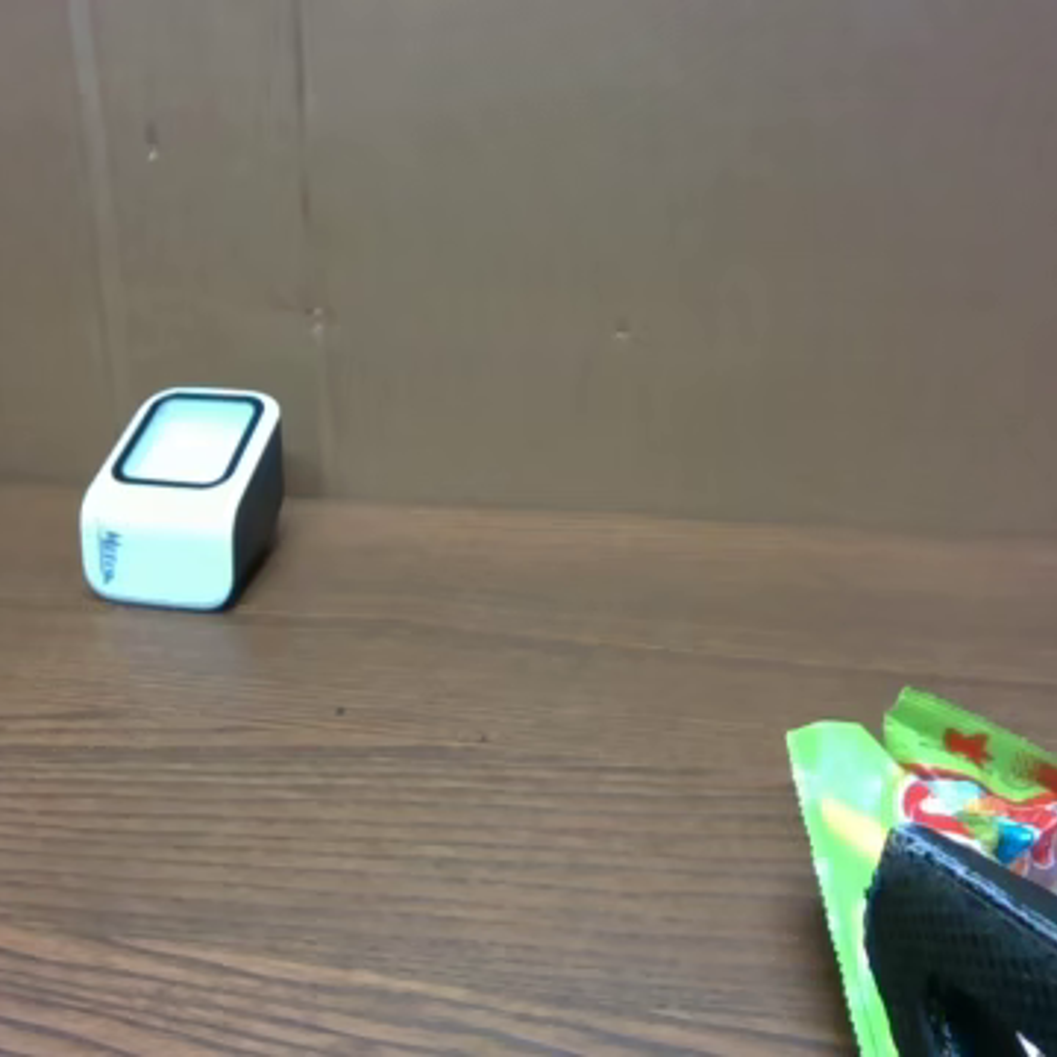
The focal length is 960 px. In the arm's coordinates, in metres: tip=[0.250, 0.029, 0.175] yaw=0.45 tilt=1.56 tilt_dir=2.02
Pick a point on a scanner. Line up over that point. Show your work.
Scanner: pixel (186, 503)
Going straight down, the gripper lands: below the image
Error right in the image ≈ -0.120 m
Error up in the image ≈ 0.392 m
Image right, in the arm's axes = (cos(yaw), sin(yaw)) = (cos(0.45), sin(0.45)) = (0.900, 0.435)
Image up, in the arm's axes = (-sin(yaw), cos(yaw)) = (-0.435, 0.900)
Move = error right · image right + error up · image up = -0.120 · (0.900, 0.435) + 0.392 · (-0.435, 0.900) = (-0.279, 0.301) m
New position = tip + move = (0.250, 0.029) + (-0.279, 0.301) = (-0.029, 0.330) m
Length of the move = √((-0.279)² + 0.301²) = 0.410 m
Lined up to begin with (within 0.02 m)? 0.410 ≥ 0.02, so no
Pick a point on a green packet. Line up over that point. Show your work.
Green packet: pixel (941, 800)
Going straight down, the gripper lands: below the image
Error right in the image ≈ 0.169 m
Error up in the image ≈ 0.166 m
Image right, in the arm's axes = (cos(yaw), sin(yaw)) = (cos(0.45), sin(0.45)) = (0.900, 0.435)
Image up, in the arm's axes = (-sin(yaw), cos(yaw)) = (-0.435, 0.900)
Move = error right · image right + error up · image up = 0.169 · (0.900, 0.435) + 0.166 · (-0.435, 0.900) = (0.080, 0.223) m
New position = tip + move = (0.250, 0.029) + (0.080, 0.223) = (0.330, 0.252) m
Length of the move = √(0.080² + 0.223²) = 0.237 m
Lined up to begin with (within 0.02 m)? 0.237 ≥ 0.02, so no
